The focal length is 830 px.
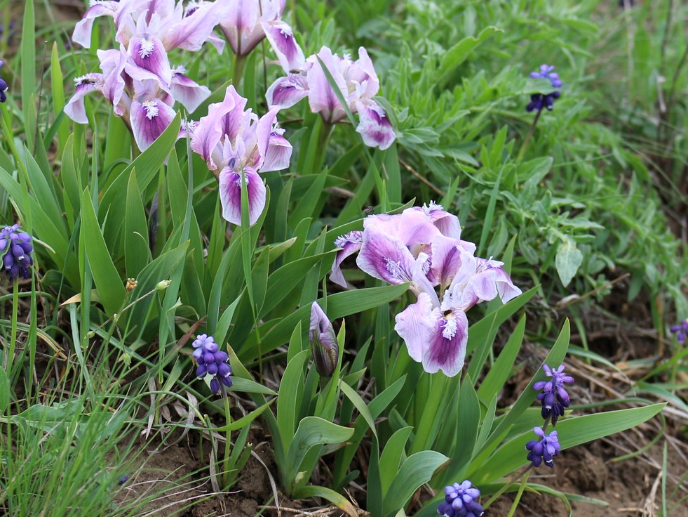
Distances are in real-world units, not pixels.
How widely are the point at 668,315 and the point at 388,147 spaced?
4.25 ft

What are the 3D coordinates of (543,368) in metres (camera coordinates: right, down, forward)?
(0.42, 0.23, 1.80)

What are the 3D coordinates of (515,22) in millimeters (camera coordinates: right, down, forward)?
(578, -793, 2806)

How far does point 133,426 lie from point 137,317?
244 mm

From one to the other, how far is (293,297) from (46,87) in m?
1.12

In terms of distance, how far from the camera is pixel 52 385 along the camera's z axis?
6.36ft

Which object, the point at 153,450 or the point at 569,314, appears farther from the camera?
the point at 569,314

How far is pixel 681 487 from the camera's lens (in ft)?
8.11

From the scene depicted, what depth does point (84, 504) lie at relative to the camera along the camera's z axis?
154 cm

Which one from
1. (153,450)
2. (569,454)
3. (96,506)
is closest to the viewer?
(96,506)

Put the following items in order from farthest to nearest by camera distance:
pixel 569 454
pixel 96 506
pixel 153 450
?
1. pixel 569 454
2. pixel 153 450
3. pixel 96 506

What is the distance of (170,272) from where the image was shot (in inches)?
71.2

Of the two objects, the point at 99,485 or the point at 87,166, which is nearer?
the point at 99,485

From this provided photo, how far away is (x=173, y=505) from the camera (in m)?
1.79

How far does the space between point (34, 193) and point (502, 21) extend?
1717 mm

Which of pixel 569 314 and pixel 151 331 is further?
pixel 569 314

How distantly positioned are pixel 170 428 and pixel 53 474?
1.21 ft

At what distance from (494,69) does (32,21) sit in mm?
1579

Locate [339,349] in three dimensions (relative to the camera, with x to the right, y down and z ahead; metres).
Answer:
(-0.01, 0.19, 1.78)

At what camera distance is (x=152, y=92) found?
1907mm

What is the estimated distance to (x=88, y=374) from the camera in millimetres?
1717

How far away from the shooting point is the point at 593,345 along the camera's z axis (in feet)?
9.07

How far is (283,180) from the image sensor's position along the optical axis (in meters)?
2.21
